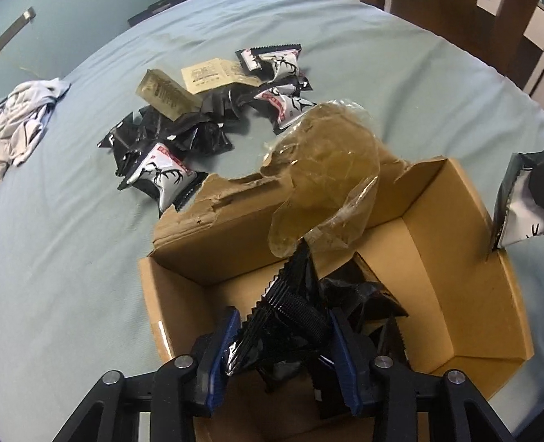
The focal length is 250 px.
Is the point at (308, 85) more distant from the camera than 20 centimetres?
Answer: yes
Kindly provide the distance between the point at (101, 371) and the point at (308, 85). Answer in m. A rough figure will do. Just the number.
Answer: 0.34
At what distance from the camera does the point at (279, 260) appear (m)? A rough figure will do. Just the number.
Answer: 0.16
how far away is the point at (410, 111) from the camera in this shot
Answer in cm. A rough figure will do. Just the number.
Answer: 22
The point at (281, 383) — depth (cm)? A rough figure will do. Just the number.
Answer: 13
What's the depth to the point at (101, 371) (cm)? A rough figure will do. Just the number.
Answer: 14
